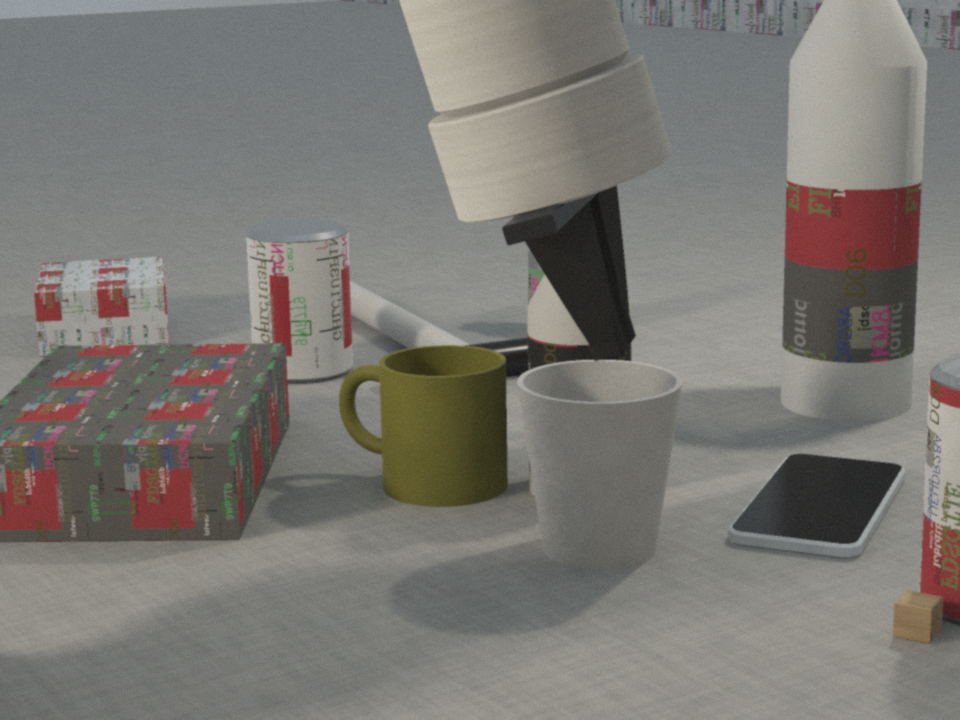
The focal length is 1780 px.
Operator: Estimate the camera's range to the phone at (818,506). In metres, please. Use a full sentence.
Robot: Relative to the camera, the phone at (818,506) sits at a depth of 0.998 m.
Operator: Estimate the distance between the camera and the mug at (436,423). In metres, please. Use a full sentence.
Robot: The mug at (436,423) has a depth from the camera of 1.021 m.
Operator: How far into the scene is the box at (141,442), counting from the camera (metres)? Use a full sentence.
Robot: The distance from the camera to the box at (141,442) comes out to 0.973 m.
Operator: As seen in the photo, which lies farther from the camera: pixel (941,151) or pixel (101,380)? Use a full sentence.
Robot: Depth comparison of pixel (941,151) and pixel (101,380): the farther is pixel (941,151).
